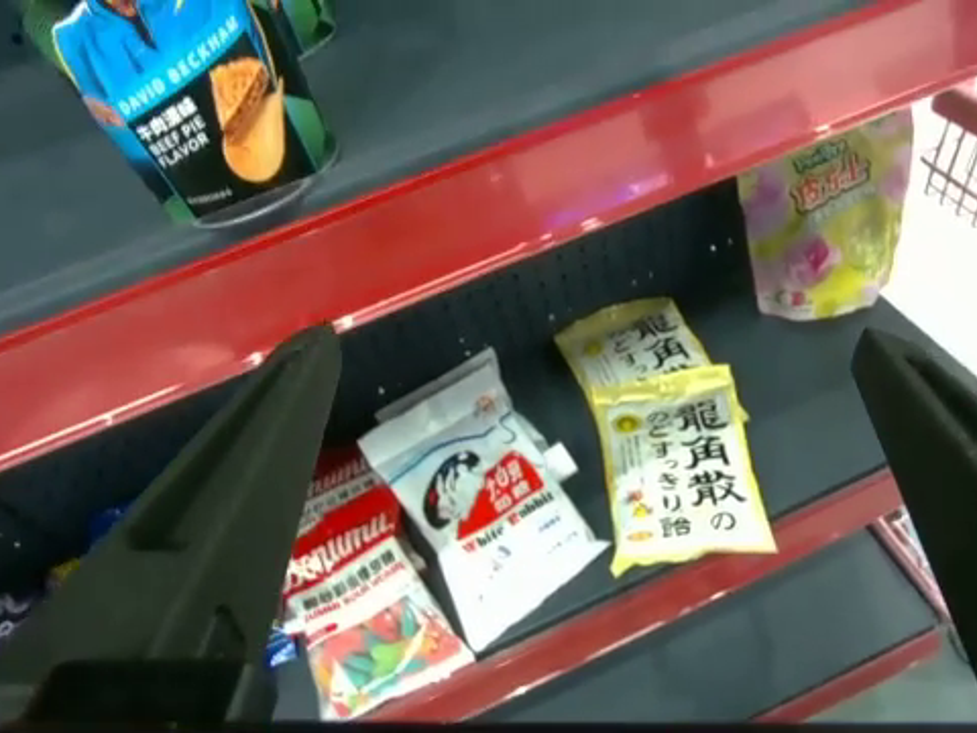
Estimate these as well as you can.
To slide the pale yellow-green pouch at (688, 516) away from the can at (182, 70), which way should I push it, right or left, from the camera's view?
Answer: Right.
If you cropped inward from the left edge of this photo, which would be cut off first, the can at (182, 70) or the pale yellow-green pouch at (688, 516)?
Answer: The can.
